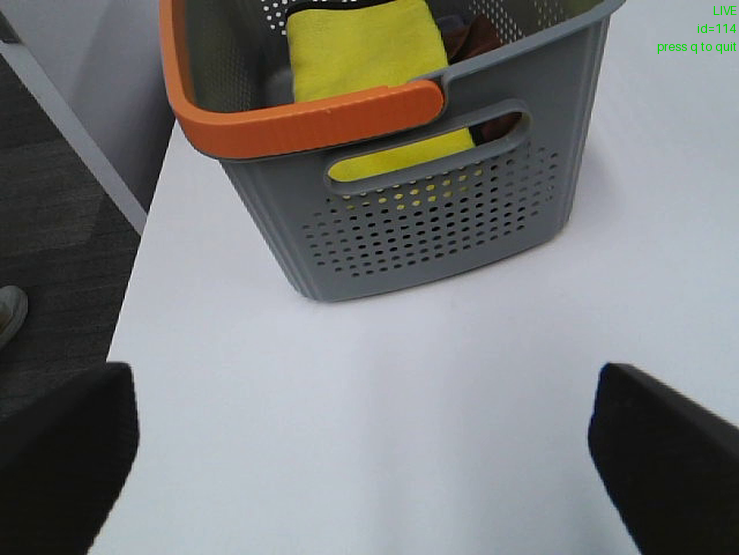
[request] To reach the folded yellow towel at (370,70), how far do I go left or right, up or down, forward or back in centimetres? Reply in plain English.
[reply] The fingertips need to go 0.8cm right, 4.3cm up and 41.6cm forward.
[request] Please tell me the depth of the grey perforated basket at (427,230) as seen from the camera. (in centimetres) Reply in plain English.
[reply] 38.2cm, roughly.
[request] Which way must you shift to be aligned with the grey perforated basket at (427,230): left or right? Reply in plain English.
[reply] Hmm, right.
